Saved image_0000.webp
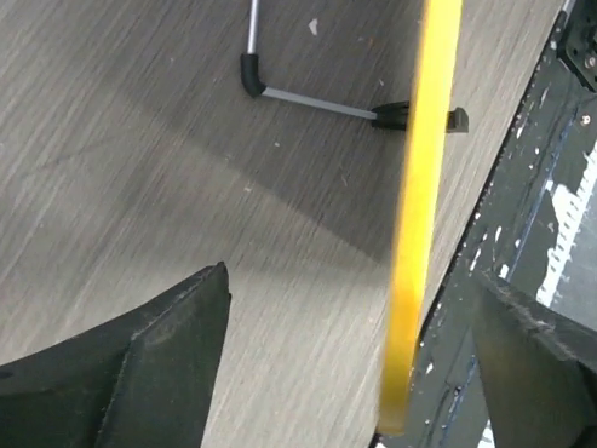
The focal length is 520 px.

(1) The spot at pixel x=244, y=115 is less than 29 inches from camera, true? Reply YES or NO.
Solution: YES
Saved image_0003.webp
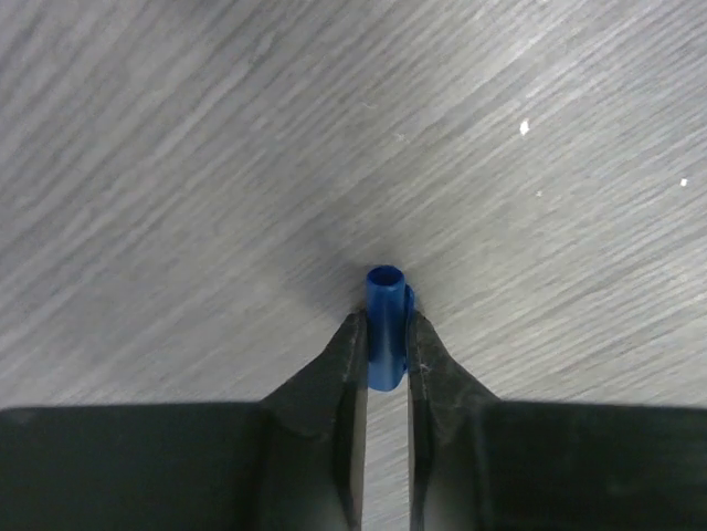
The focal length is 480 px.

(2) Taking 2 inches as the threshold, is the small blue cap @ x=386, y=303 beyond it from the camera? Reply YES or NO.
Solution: YES
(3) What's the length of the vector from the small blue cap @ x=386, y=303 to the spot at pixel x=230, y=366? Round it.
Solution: Close to 3 inches.
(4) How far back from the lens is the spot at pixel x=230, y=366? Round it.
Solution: Somewhere near 7 inches.
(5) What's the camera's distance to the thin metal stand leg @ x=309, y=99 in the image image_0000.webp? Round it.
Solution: About 13 inches.
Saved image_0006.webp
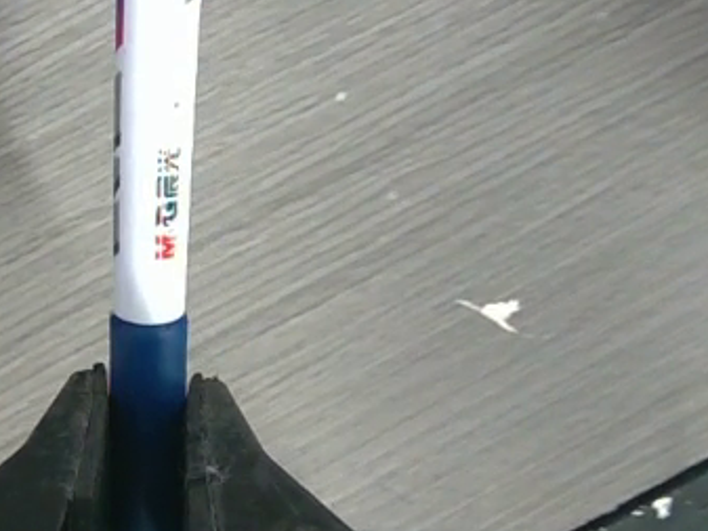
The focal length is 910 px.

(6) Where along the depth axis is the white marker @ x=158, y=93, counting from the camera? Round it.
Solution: 4 inches or so.
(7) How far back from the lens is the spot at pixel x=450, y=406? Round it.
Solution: Its depth is about 11 inches.
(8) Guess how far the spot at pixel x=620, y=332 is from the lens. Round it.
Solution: The depth is 11 inches.
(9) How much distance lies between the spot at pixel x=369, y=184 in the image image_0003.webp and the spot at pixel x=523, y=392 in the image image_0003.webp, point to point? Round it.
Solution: That's roughly 4 inches.
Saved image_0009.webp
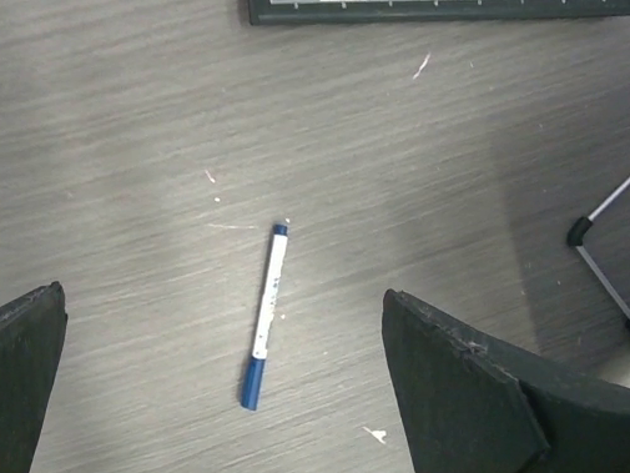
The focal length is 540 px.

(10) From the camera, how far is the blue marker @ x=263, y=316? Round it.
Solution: It's roughly 16 inches from the lens.
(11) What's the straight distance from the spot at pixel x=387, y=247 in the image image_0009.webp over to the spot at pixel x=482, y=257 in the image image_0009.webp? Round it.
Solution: roughly 3 inches
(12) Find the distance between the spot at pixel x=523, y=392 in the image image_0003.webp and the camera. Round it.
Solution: Approximately 6 inches.
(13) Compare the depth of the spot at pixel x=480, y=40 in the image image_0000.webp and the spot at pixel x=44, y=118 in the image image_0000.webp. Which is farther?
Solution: The farther one is the spot at pixel x=480, y=40 in the image image_0000.webp.
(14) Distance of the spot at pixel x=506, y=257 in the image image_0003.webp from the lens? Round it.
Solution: That's 5 inches.
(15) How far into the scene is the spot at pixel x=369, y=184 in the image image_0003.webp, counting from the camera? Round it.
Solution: Close to 5 inches.
